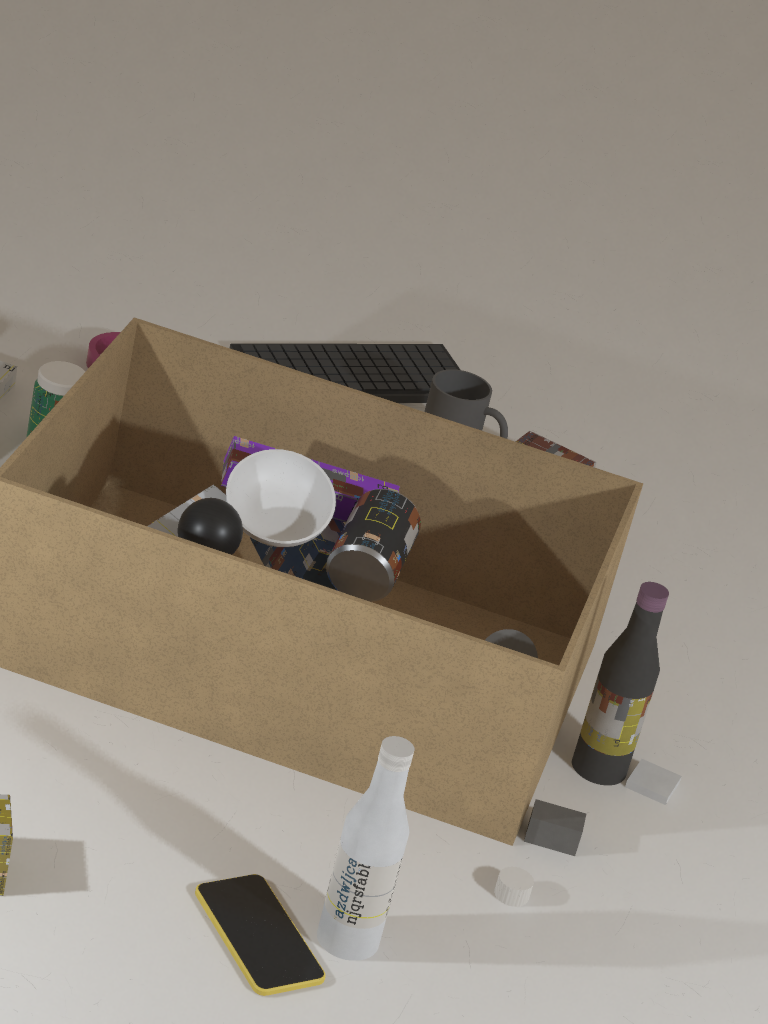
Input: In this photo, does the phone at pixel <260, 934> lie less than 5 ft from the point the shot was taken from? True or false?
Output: false
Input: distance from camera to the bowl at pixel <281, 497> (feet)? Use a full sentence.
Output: In this image, the depth of the bowl at pixel <281, 497> is roughly 9.0 ft.
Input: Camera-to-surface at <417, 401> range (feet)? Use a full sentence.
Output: The surface at <417, 401> is at a depth of 11.0 ft.
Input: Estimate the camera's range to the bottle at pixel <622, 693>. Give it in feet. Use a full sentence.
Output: The distance between the lens and the bottle at pixel <622, 693> is 8.8 ft.
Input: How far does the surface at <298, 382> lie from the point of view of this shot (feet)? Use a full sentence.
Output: The distance between the camera and the surface at <298, 382> comes out to 9.5 ft.
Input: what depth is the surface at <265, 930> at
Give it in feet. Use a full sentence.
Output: The picture puts the surface at <265, 930> at a depth of 7.9 ft.
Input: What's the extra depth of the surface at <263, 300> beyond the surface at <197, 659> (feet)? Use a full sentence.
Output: The surface at <263, 300> is farther from the camera than the surface at <197, 659> by 2.9 ft.
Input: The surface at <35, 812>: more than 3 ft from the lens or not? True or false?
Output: true
